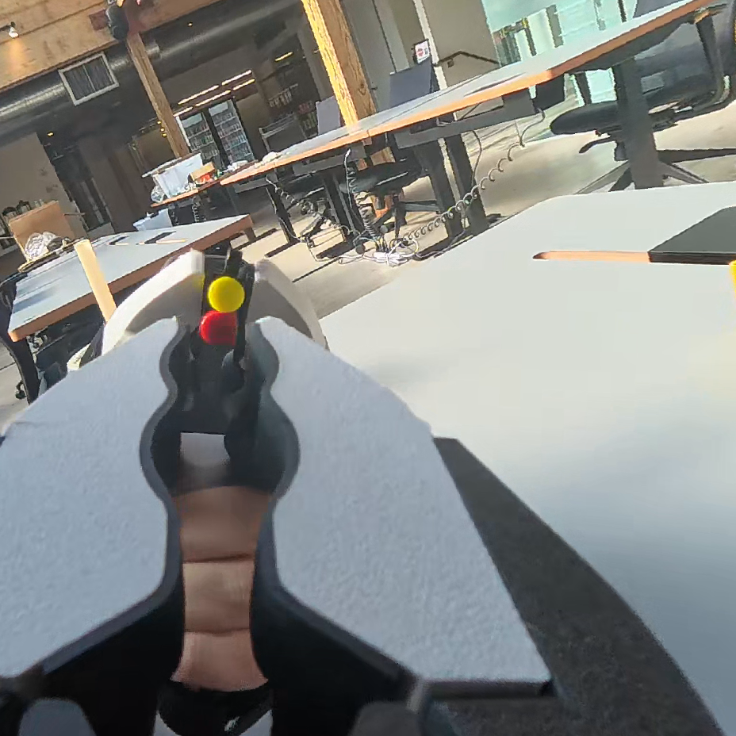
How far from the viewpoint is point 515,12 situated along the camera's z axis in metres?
5.23

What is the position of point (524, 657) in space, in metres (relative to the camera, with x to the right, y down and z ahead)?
(0.015, 0.030, 0.070)

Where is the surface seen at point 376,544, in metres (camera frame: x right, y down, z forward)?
(0.000, 0.021, 0.079)

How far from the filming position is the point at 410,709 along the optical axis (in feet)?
0.21

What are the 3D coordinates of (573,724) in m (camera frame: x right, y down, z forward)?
(0.018, 0.034, 0.066)

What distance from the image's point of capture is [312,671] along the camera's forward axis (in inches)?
2.76

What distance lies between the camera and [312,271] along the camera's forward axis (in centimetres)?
440.4

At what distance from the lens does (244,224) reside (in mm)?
1790

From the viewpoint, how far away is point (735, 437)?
36.6 centimetres

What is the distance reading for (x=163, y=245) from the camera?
2.05 m

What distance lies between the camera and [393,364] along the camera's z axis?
1.930 feet

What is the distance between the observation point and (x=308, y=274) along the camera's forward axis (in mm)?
4388
